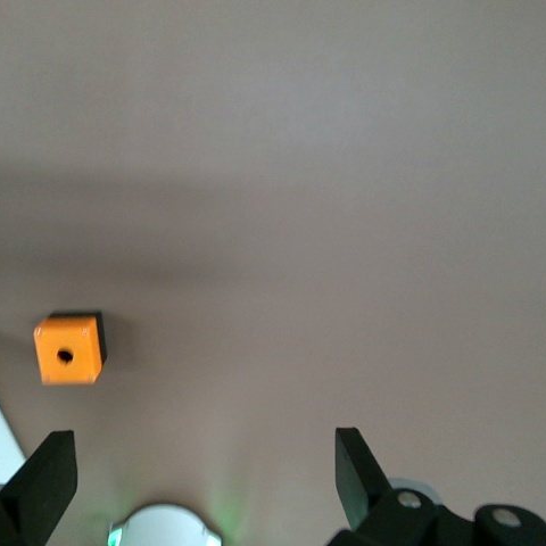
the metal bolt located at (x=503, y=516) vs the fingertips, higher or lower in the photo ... Lower.
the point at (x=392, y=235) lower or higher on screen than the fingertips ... Higher.
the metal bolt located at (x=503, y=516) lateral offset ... Right 2.7 in.
